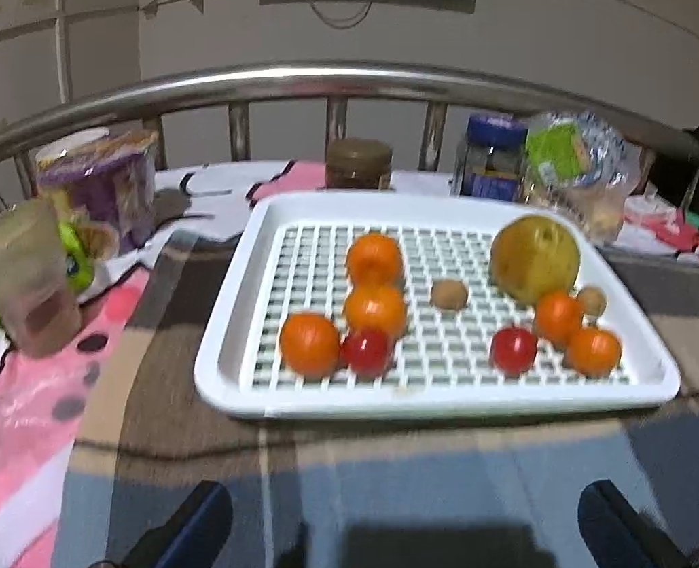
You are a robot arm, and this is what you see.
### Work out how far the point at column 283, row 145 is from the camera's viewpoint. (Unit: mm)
1595 mm

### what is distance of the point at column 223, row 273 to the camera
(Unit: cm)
35.0 cm

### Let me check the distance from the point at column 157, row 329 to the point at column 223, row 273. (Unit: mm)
83 mm

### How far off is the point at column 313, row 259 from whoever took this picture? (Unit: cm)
35.2 cm

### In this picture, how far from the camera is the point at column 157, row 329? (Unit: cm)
28.6 cm

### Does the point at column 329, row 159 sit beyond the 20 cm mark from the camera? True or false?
True

